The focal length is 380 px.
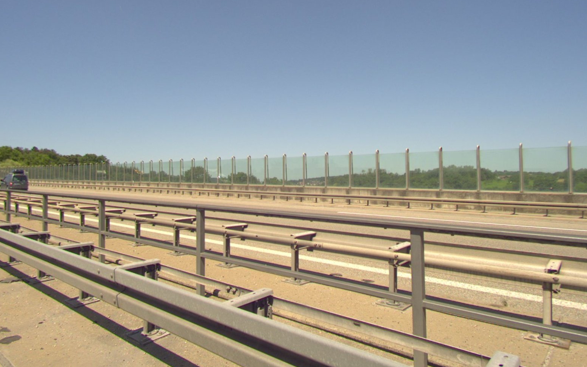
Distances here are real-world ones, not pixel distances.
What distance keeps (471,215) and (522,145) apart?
4431 mm

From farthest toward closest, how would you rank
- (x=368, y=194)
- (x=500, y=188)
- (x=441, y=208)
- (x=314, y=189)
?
(x=314, y=189)
(x=368, y=194)
(x=441, y=208)
(x=500, y=188)

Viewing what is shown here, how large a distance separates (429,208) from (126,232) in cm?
1818

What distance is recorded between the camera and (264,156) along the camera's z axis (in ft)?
102

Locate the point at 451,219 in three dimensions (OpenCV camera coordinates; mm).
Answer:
(7059, 1561, 17519)

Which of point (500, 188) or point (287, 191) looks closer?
point (500, 188)

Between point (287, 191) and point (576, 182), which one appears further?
point (287, 191)

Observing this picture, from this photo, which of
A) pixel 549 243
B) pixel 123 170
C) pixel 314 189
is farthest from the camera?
pixel 123 170

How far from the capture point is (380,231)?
1157 centimetres

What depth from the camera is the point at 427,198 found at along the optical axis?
23.1 metres

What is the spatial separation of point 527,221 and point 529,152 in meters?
4.42

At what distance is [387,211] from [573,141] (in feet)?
30.9

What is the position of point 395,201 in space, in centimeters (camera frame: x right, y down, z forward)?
(604, 105, 2304)

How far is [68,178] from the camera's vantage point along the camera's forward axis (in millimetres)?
57175

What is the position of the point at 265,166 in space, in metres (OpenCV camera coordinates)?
(-2.40, -1.39, 31.12)

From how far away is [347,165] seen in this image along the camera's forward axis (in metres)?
26.5

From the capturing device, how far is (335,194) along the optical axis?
26.9m

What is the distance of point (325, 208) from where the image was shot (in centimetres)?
2370

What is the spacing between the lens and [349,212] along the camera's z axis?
21062 mm

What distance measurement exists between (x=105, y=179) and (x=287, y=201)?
32.5 m

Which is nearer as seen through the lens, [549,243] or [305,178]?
[549,243]

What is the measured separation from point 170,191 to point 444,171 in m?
25.9

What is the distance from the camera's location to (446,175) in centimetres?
2258
